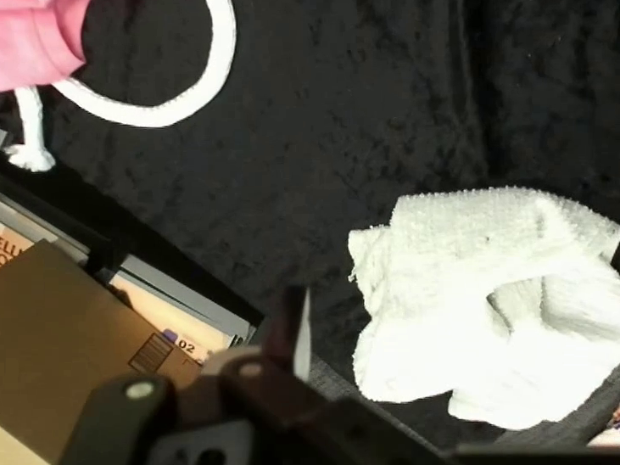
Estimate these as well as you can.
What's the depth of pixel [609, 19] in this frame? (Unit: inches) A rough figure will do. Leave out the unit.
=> 13
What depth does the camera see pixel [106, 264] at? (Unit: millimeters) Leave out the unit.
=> 960
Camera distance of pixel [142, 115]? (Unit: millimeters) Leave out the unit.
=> 414
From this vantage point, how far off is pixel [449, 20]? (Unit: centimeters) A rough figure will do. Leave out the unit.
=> 35
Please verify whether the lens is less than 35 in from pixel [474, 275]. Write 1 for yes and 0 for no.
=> 1
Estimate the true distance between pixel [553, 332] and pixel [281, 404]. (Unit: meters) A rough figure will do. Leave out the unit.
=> 0.31
